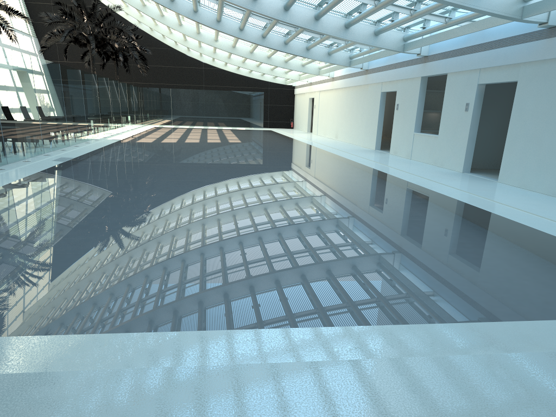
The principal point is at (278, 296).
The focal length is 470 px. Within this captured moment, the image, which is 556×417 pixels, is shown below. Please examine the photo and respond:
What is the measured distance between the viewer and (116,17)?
34.5 meters

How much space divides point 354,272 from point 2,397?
10.9 feet

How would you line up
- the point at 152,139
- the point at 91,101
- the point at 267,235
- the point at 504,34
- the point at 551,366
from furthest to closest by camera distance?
the point at 152,139, the point at 91,101, the point at 504,34, the point at 267,235, the point at 551,366

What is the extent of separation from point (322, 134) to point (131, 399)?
1144 inches

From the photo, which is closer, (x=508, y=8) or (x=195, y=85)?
(x=508, y=8)

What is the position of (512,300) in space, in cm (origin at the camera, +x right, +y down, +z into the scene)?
(211, 4, 425)

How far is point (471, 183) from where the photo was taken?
437 inches

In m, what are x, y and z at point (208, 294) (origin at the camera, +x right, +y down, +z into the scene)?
(-0.61, -0.02, 4.14)

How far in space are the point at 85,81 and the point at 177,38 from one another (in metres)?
13.0

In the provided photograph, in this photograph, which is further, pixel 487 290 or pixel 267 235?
pixel 267 235

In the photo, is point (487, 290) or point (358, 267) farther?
point (358, 267)

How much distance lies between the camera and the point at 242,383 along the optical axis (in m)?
2.74

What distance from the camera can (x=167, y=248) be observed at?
5.41 m

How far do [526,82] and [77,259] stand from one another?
407 inches

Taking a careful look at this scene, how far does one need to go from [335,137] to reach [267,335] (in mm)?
24823

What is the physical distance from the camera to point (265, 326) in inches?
141

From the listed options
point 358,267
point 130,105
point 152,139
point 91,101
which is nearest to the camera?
point 358,267

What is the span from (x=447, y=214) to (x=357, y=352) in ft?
17.9

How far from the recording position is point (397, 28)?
48.3 ft

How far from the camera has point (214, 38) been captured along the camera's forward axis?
24720 mm

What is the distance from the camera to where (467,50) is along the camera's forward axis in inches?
503

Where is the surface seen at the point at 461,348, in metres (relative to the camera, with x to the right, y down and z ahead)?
(1.28, 0.36, 3.30)

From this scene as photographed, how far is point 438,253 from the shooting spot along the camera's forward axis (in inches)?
221
